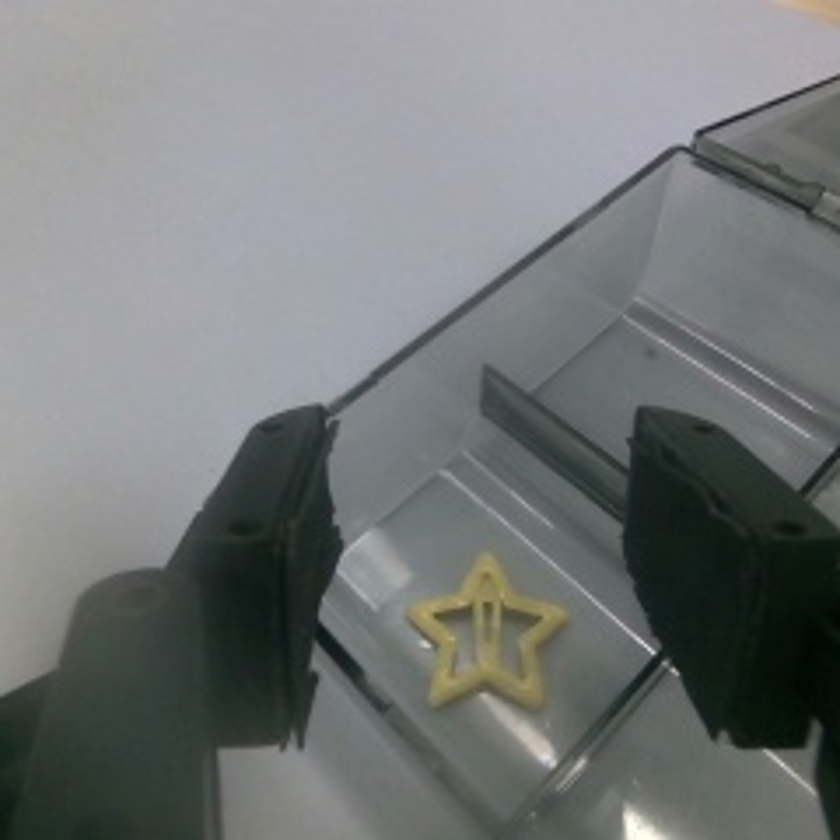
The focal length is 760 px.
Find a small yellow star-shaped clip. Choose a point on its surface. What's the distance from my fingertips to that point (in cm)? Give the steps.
Where the fingertips would meet: pixel (471, 463), depth ~ 11.2 cm
Small yellow star-shaped clip: pixel (481, 596), depth ~ 14.9 cm
Forward = object depth - fingertip depth = 14.9 - 11.2 = 3.7 cm
Right of the fingertips ~ 0.5 cm
Down from the fingertips ~ 2.8 cm
Distance = sqrt(forward**2 + right**2 + down**2) = sqrt(3.7**2 + 0.5**2 + 2.8**2) = 4.7 cm
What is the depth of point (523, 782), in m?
0.13
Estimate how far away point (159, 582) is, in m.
0.07
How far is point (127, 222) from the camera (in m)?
0.23
